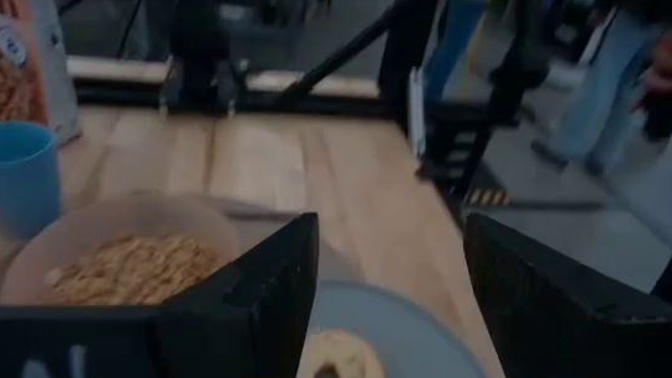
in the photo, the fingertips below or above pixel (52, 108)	below
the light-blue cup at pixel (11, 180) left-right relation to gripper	left
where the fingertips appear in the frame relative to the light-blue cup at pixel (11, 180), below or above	below
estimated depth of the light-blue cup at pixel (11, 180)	37 centimetres
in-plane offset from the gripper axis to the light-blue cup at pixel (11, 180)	left 34 centimetres, down 8 centimetres
